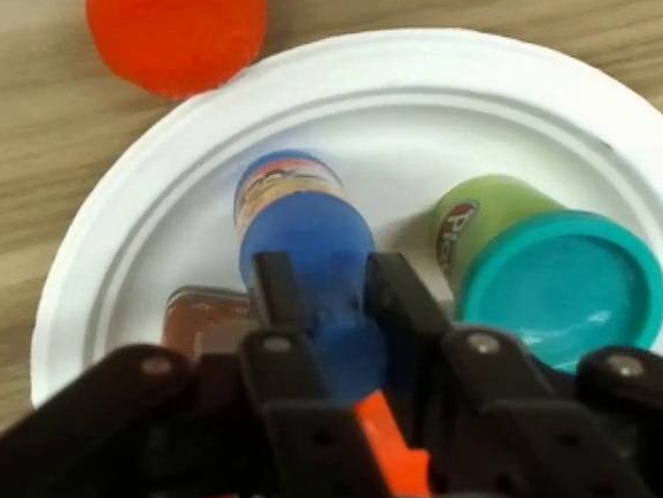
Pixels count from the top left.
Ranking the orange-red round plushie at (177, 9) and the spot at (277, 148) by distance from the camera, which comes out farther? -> As for the orange-red round plushie at (177, 9) and the spot at (277, 148), the farther away is the spot at (277, 148).
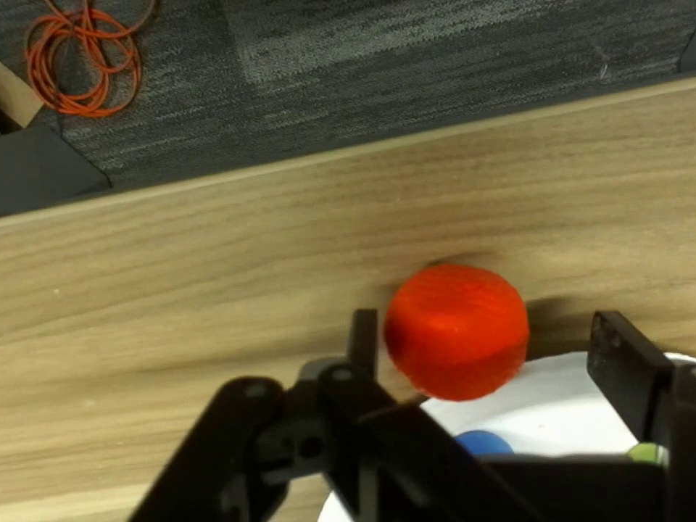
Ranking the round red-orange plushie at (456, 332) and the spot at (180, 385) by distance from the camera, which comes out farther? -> As for the round red-orange plushie at (456, 332) and the spot at (180, 385), the farther away is the spot at (180, 385).
